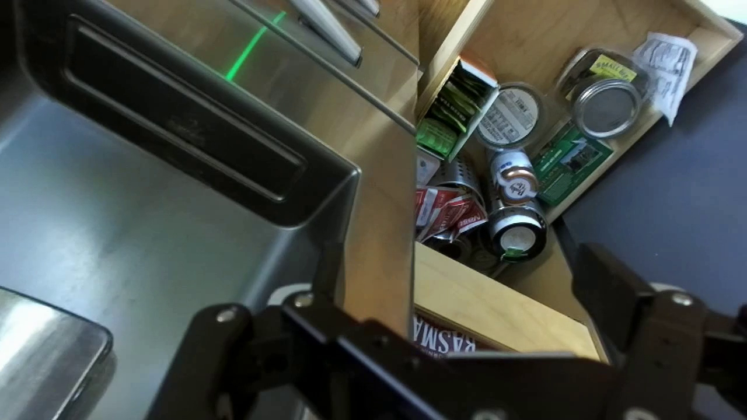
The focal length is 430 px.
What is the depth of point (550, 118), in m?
0.700
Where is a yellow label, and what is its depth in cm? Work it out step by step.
Pixel: (605, 66)
Edge pixels: (595, 61), (632, 80)
Span in pixels = sqrt((632 - 595)^2 + (80 - 61)^2) = 42 px
Actual span ≈ 6.5 cm
Depth = focal length * actual span / span in pixels = 430 * 6.5 / 42 = 66.5 cm
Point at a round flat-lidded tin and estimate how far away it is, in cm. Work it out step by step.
Pixel: (605, 98)
Edge pixels: (572, 108), (640, 108)
Span in pixels = 640 - 572 = 68 px
Actual span ≈ 9.1 cm
Depth = focal length * actual span / span in pixels = 430 * 9.1 / 68 = 57.5 cm
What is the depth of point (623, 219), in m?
0.657
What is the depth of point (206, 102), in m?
0.290
